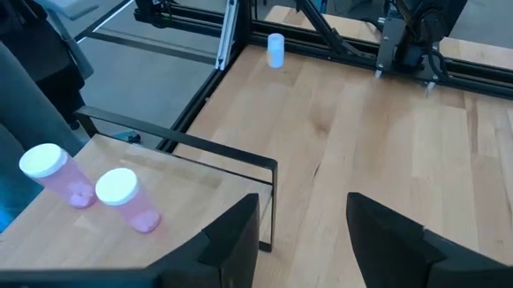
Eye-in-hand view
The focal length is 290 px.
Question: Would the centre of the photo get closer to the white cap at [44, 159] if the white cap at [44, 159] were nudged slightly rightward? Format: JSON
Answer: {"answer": "yes"}

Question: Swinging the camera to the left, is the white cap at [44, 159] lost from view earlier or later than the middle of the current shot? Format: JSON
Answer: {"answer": "later"}

